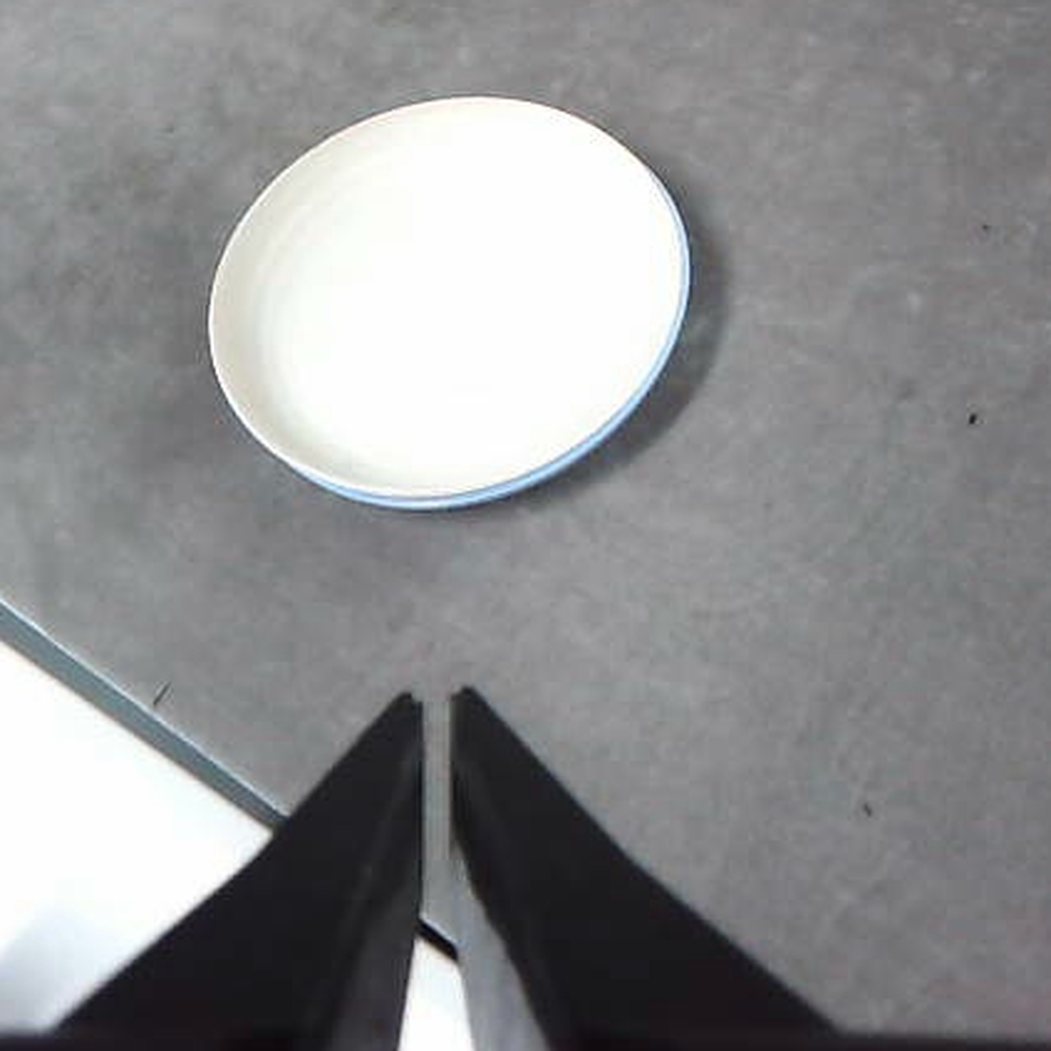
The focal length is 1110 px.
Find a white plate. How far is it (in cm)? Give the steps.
Location: (447, 303)
Opposite edges: (285, 463), (611, 137)
Span in pixels = √((611 - 285)² + (463 - 137)²) = 461 px
Physical span ≈ 19.8 cm
Distance from the camera = focal length × physical span / span in pixels = 1110 × 19.8 / 461 = 47.7 cm
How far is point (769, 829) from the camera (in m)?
0.366
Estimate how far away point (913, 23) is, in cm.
50.8
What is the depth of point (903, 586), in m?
0.390
